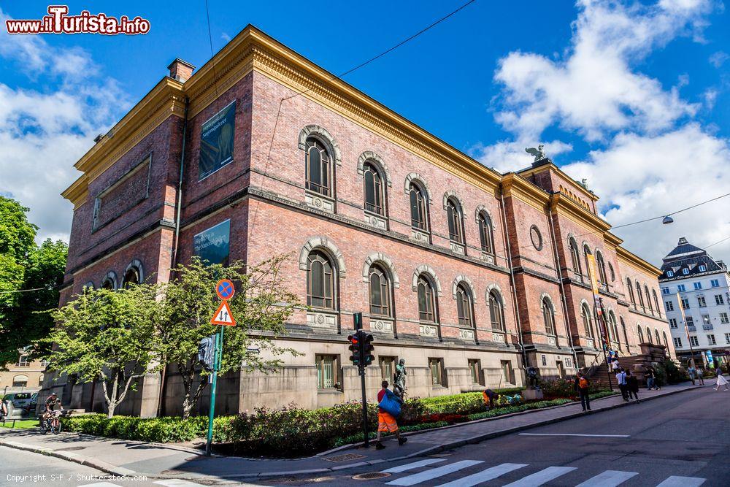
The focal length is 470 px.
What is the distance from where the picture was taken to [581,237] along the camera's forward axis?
129ft

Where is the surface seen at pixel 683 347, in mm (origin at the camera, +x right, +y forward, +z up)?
(53712, 78500, -17596)

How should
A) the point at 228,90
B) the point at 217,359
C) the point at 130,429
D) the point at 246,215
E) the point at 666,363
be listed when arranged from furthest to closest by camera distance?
1. the point at 666,363
2. the point at 228,90
3. the point at 246,215
4. the point at 130,429
5. the point at 217,359

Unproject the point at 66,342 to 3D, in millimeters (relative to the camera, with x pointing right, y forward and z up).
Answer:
(-9955, 15508, -3282)

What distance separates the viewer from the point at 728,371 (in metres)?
54.7

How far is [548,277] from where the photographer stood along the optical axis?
33.2 m

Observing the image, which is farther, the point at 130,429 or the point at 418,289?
the point at 418,289

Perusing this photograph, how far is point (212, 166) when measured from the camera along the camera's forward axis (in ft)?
66.1

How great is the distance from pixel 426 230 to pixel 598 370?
60.0 ft

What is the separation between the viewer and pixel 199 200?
20359 mm

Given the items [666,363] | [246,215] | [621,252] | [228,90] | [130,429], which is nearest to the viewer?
[130,429]

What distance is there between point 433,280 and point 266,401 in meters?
12.0

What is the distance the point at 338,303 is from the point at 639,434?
442 inches

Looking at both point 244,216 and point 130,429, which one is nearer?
point 130,429

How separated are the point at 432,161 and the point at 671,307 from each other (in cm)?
7310

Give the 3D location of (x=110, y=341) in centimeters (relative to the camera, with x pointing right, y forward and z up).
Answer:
(-793, 1452, -305)

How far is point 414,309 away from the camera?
2281 cm

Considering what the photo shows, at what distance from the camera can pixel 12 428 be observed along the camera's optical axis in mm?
21797

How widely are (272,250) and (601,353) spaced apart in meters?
29.4

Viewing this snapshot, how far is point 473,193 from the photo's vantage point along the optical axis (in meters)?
30.1

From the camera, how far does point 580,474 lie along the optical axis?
25.7ft

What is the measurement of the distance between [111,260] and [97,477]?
17010 mm

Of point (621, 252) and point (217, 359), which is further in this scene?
point (621, 252)
